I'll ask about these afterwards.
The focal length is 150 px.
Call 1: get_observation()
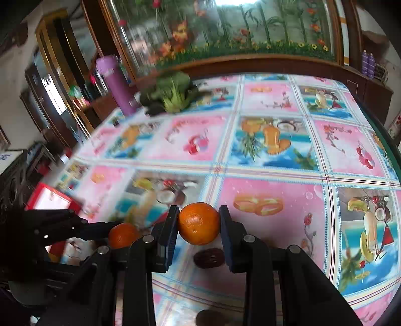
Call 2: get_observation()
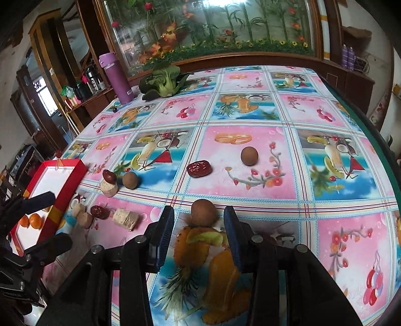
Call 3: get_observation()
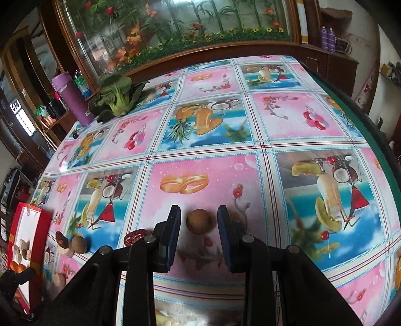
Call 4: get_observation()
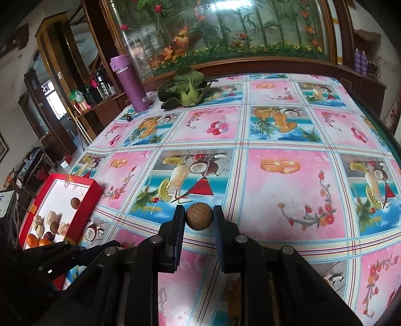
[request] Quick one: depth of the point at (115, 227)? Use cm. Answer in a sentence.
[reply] Measured from the camera, the point at (115, 227) is 18.0 centimeters away.
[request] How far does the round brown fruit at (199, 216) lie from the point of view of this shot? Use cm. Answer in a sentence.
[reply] From the viewpoint of this photo, the round brown fruit at (199, 216) is 11.0 centimeters away.
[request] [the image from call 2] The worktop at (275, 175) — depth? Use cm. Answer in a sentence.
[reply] The camera is separated from the worktop at (275, 175) by 16.1 centimeters.
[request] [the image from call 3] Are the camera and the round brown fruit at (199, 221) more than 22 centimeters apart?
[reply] no
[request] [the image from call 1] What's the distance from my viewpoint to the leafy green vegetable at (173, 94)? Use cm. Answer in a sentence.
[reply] From the lens, the leafy green vegetable at (173, 94) is about 31.0 centimeters away.
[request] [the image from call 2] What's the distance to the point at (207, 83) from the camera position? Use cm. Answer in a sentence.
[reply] The camera's distance to the point at (207, 83) comes out to 41.3 centimeters.
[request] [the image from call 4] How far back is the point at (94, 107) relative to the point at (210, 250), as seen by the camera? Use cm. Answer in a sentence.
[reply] Subtracting the depth of the point at (210, 250) from that of the point at (94, 107) gives 117.0 centimeters.
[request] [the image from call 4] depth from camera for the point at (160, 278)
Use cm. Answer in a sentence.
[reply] The depth of the point at (160, 278) is 12.2 centimeters.
